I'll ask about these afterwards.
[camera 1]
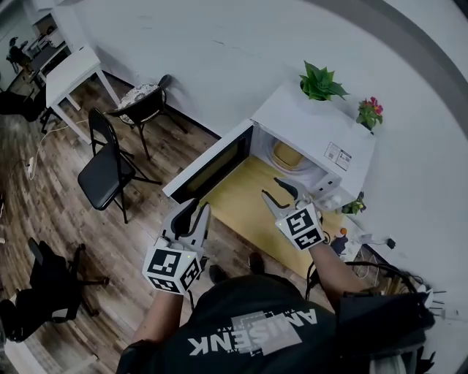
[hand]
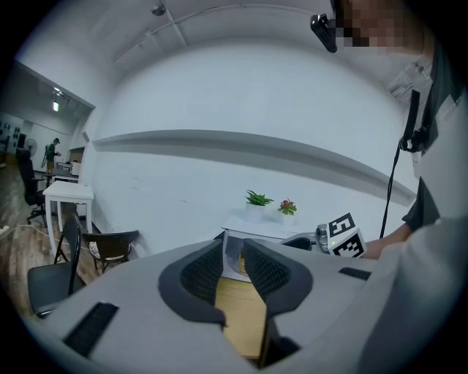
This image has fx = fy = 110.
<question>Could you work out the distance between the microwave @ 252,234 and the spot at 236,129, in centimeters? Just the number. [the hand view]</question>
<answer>57.0</answer>
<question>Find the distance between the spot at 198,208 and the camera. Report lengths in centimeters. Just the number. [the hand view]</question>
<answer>77.8</answer>
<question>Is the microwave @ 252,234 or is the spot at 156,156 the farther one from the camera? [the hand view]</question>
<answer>spot at 156,156</answer>
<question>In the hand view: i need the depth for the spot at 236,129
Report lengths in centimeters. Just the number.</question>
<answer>61.3</answer>
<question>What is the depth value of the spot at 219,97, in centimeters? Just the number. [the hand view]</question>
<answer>65.0</answer>
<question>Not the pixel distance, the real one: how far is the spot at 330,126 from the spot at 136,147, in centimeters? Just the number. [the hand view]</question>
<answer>173.4</answer>
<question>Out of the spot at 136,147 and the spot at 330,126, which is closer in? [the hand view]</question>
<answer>spot at 330,126</answer>
